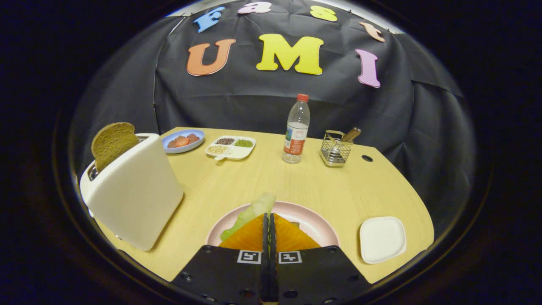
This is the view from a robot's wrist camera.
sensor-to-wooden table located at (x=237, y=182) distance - 32.6 centimeters
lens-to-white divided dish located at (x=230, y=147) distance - 46.2 centimeters
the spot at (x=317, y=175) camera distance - 38.5 centimeters
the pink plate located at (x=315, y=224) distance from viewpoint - 20.5 centimeters
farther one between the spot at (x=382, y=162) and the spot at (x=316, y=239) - The spot at (x=382, y=162)
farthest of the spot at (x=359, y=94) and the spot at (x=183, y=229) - The spot at (x=359, y=94)
